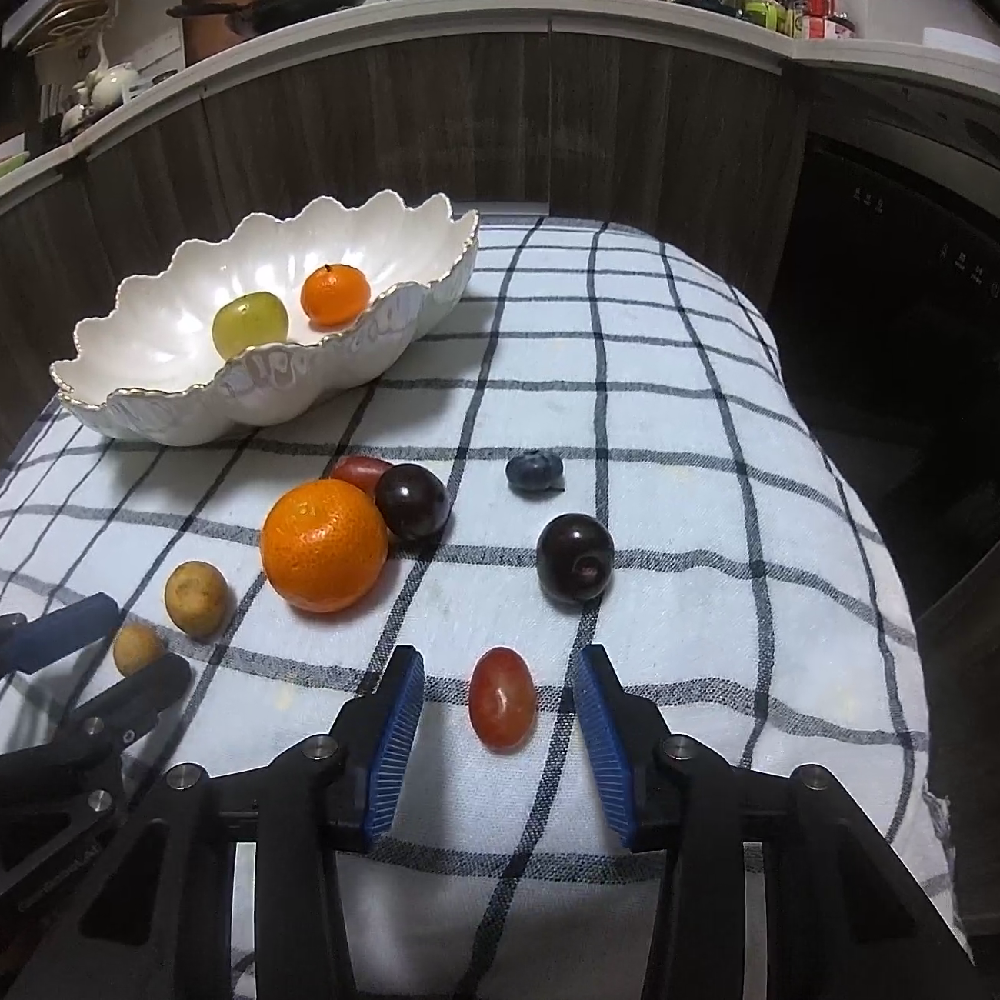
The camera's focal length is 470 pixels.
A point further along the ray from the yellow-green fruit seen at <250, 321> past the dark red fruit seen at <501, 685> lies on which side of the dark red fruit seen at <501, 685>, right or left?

right

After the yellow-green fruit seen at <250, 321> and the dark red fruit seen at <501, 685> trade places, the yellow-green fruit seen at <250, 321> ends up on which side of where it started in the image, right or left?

right

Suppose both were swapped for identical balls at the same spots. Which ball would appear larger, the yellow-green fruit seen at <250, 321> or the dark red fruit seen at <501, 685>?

the dark red fruit

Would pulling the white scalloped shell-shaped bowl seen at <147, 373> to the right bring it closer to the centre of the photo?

yes

